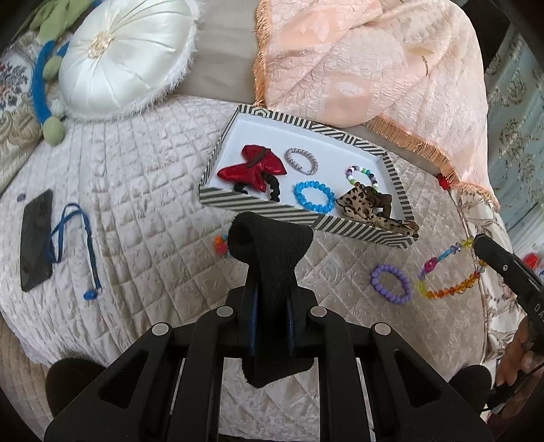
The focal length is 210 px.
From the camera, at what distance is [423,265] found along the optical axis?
289 mm

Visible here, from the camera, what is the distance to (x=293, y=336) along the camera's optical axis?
68 mm

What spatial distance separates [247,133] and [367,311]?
1.122ft

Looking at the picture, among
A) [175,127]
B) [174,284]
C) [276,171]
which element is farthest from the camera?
[175,127]

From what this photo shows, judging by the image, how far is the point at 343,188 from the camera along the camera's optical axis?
33.3 cm

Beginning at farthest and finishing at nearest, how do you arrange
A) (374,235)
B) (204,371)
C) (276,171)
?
(276,171)
(374,235)
(204,371)

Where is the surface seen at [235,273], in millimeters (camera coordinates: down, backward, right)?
(54, -216, -36)

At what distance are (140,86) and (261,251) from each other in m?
0.418

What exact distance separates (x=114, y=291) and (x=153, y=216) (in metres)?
0.106

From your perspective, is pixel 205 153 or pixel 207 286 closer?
pixel 207 286

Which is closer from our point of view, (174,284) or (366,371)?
(366,371)

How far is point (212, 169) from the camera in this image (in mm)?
271

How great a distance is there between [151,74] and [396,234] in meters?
0.513

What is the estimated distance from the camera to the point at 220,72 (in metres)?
0.418

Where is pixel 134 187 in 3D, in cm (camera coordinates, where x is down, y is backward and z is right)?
(-4.9, -24.7, -18.8)

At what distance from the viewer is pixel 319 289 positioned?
0.745 ft

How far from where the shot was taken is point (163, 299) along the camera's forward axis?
0.592ft

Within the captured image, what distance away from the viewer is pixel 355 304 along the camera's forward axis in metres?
0.225

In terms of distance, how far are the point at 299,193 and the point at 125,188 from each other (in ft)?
0.821

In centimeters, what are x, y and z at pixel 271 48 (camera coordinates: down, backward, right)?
(-35.8, -32.1, 0.4)

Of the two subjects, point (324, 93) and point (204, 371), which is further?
point (324, 93)

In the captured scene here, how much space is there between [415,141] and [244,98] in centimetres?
46.8

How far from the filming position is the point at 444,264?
0.302 m
